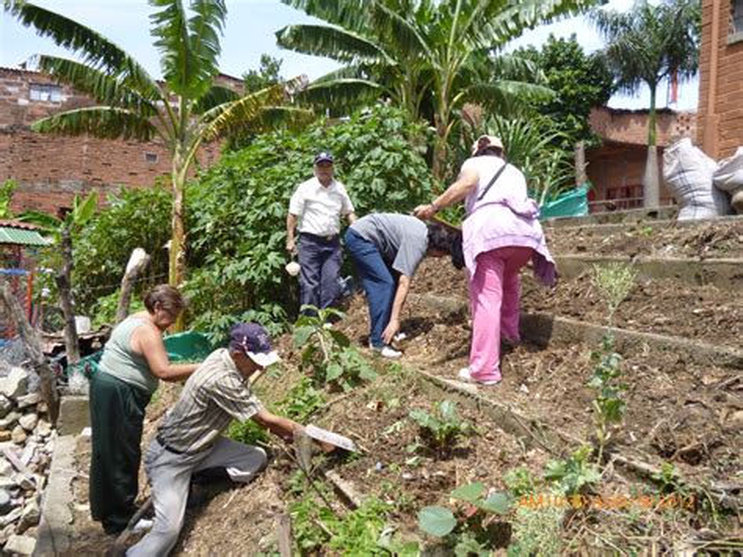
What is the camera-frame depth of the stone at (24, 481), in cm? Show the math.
Edges: (14, 478), (36, 484)
Physical size across the view ≈ 25.0 cm
Size in pixels = sqrt((36 - 14)^2 + (484 - 478)^2) = 23 px
Focal length ≈ 660 px
Distance = focal length * physical size / size in pixels = 660 * 25.0 / 23 = 717.4 cm
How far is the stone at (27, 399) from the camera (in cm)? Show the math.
Edges: (17, 402), (40, 396)
Physical size across the view ≈ 29.4 cm
Size in pixels = sqrt((40 - 17)^2 + (402 - 396)^2) = 24 px
Distance = focal length * physical size / size in pixels = 660 * 29.4 / 24 = 808.5 cm
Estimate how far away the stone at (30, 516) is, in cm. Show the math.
Edges: (34, 503), (24, 530)
Physical size across the view ≈ 28.2 cm
Size in pixels = sqrt((34 - 24)^2 + (530 - 503)^2) = 29 px
Distance = focal length * physical size / size in pixels = 660 * 28.2 / 29 = 641.8 cm
